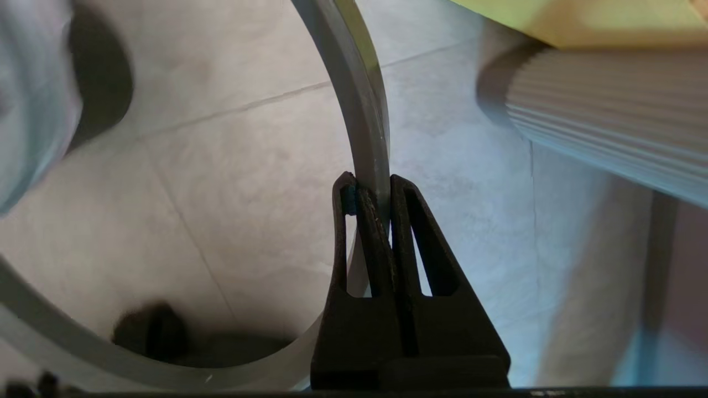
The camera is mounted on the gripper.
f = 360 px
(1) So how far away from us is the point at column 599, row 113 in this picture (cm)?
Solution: About 34.1 centimetres.
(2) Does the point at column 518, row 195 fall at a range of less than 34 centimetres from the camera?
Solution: no
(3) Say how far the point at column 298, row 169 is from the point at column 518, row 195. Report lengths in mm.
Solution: approx 418 millimetres
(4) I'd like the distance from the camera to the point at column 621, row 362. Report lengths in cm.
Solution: Maybe 91.3 centimetres.
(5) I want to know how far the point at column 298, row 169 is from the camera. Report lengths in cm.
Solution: The camera is 57.7 centimetres from the point at column 298, row 169.
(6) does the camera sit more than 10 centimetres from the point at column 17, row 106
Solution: yes
